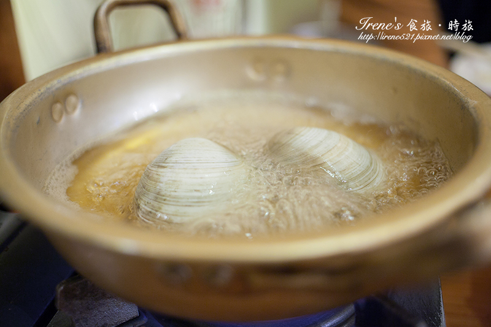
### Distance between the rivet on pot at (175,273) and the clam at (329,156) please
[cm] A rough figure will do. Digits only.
12

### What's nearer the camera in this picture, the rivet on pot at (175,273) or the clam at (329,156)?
rivet on pot

